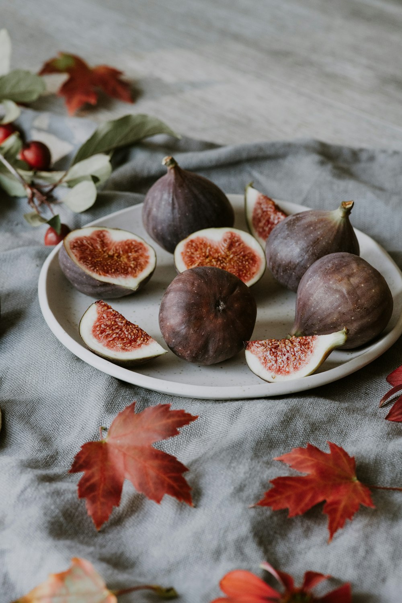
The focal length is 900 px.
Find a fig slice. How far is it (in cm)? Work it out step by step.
Pixel: (291, 355)
Edge pixels: (249, 365), (345, 341)
Apparent size = √((345 - 249)² + (365 - 341)²) = 99 px
Actual size ≈ 4.8 cm
Depth = focal length × actual size / apparent size = 900 × 4.8 / 99 = 43.6 cm
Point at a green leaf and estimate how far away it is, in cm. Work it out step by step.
Pixel: (122, 134)
Edge pixels: (78, 149), (165, 124)
Apparent size = √((165 - 78)² + (149 - 124)²) = 91 px
Actual size ≈ 6.0 cm
Depth = focal length × actual size / apparent size = 900 × 6.0 / 91 = 59.3 cm
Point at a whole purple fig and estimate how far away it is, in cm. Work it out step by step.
Pixel: (342, 300)
Edge pixels: (296, 298), (393, 301)
Apparent size = √((393 - 296)² + (301 - 298)²) = 97 px
Actual size ≈ 4.7 cm
Depth = focal length × actual size / apparent size = 900 × 4.7 / 97 = 43.6 cm
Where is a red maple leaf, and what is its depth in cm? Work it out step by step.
Pixel: (132, 461)
Edge pixels: (79, 497), (190, 414)
Apparent size = √((190 - 79)² + (497 - 414)²) = 139 px
Actual size ≈ 6.0 cm
Depth = focal length × actual size / apparent size = 900 × 6.0 / 139 = 38.8 cm
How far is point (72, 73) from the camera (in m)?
0.72
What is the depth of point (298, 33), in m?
0.82
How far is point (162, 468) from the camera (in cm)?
38.5
